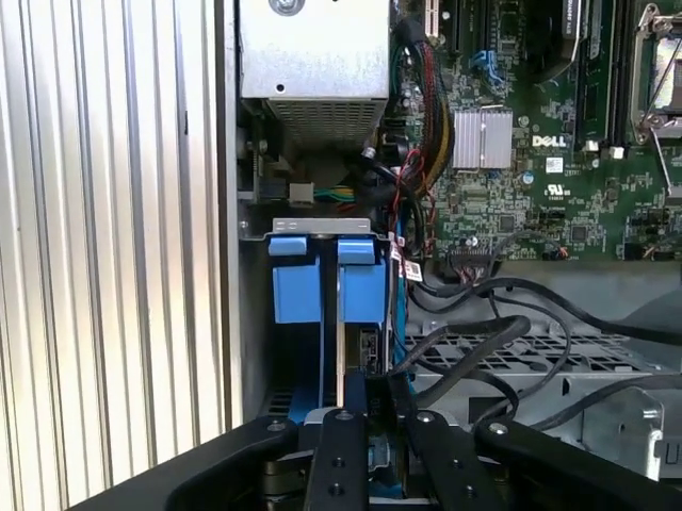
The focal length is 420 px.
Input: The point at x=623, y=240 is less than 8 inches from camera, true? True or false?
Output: False.
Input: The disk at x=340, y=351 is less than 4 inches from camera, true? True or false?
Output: False.
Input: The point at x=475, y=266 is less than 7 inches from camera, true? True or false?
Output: False.
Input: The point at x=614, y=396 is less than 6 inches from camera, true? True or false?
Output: False.
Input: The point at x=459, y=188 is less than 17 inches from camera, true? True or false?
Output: True.
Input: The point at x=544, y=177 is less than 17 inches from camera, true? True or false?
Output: True.
